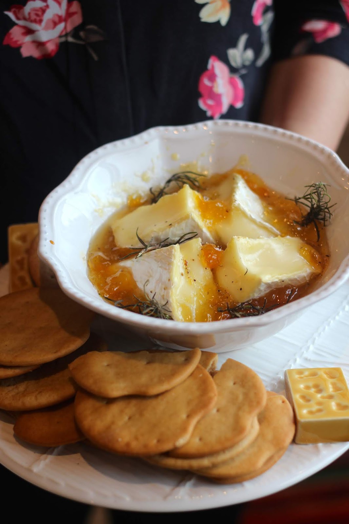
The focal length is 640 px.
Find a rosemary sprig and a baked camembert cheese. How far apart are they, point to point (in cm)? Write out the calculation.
Rosemary sprig: pixel (156, 244), depth ≈ 35.7 cm
Baked camembert cheese: pixel (209, 250), depth ≈ 34.1 cm
Difference across the image ≈ 2.9 cm
Depth difference = 35.7 - 34.1 = 1.6 cm
Straight-line distance = sqrt(difference across the image^2 + depth difference^2) = sqrt(2.9^2 + 1.6^2) = 3.3 cm
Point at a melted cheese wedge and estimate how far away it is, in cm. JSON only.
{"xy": [263, 266], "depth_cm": 32.7}
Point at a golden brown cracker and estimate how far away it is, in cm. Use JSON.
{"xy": [146, 416], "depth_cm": 27.4}
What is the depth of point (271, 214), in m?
0.373
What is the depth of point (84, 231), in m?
0.361
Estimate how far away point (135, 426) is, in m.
0.271
